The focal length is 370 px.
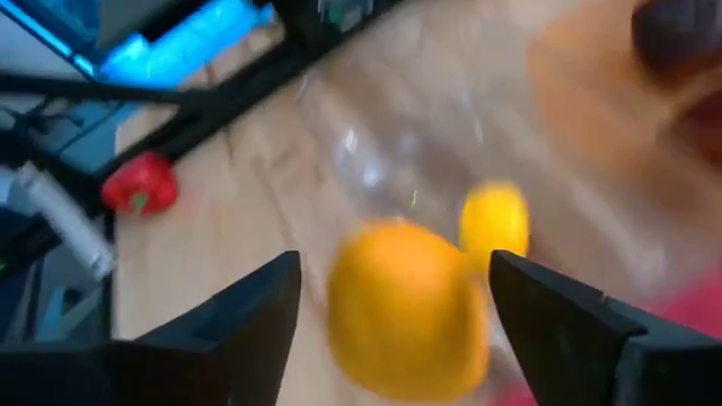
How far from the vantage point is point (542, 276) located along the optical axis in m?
0.086

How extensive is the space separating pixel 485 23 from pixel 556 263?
11.17 inches

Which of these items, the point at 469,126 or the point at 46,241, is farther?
the point at 46,241

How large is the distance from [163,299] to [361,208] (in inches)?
9.30

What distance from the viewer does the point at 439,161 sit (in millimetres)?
340

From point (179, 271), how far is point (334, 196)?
0.631 feet

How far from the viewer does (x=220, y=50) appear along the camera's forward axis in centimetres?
62.6

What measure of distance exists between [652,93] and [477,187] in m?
0.155

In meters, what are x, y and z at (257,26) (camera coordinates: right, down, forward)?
(-0.180, -0.293, 0.599)

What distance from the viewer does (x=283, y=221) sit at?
1.237ft

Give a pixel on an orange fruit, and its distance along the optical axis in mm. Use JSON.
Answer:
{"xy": [406, 310], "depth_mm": 106}

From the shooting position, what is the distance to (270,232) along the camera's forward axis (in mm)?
377

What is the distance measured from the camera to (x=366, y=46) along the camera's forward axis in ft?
1.532

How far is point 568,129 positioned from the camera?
305 millimetres

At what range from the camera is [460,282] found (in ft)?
0.362

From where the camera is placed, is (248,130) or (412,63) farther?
(248,130)

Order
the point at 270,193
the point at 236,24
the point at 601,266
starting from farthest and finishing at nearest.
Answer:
the point at 236,24 > the point at 270,193 > the point at 601,266

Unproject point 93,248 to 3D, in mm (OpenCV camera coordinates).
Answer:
(-335, 53, 444)
